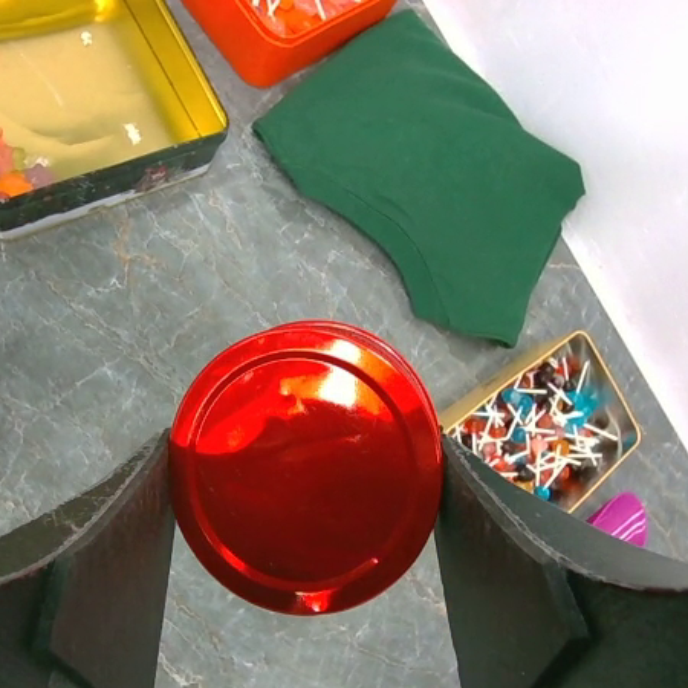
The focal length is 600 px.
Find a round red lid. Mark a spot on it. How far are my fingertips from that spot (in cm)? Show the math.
Where the fingertips would meet: at (307, 452), depth ≈ 14.9 cm
Round red lid: at (303, 412), depth ≈ 13.3 cm
Ahead = object depth − fingertip depth = 13.3 − 14.9 = -1.6 cm
Right of the fingertips ≈ -0.1 cm
Down from the fingertips ≈ -1.1 cm
Straight-line distance = √(ahead² + right² + down²) = √((-1.6)² + (-0.1)² + (-1.1)²) = 1.9 cm
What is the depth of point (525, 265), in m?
0.550
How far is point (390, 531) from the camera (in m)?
0.132
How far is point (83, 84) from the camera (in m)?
0.425
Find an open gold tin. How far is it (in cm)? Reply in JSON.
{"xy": [58, 92], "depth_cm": 41.7}
